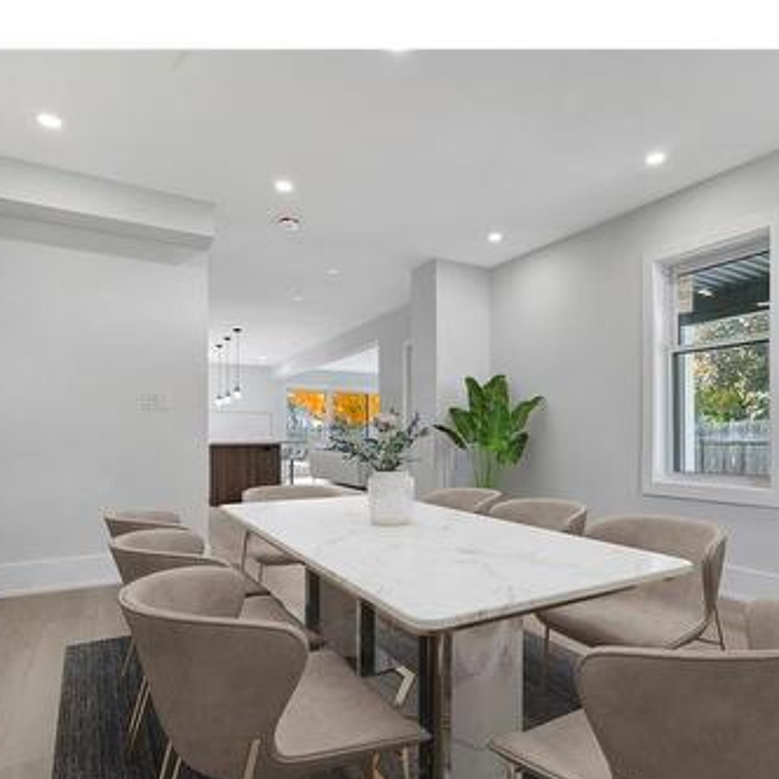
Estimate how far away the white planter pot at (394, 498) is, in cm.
212.1
